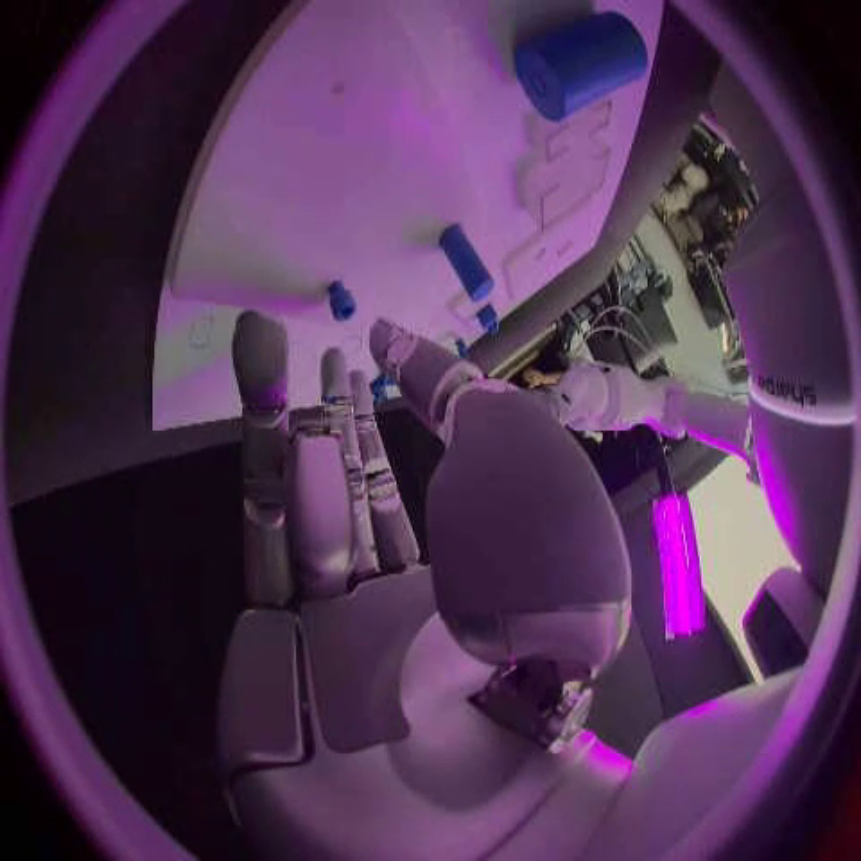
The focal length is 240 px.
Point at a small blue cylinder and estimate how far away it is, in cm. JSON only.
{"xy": [458, 250], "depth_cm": 12.3}
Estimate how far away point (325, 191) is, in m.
0.08
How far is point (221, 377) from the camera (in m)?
0.13
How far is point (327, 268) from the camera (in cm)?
11.4
